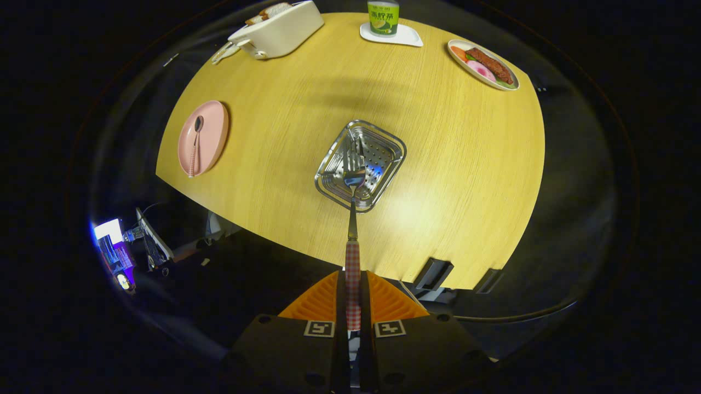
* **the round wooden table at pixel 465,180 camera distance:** 0.25 meters
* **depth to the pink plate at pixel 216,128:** 0.28 meters
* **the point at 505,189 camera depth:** 0.23 meters
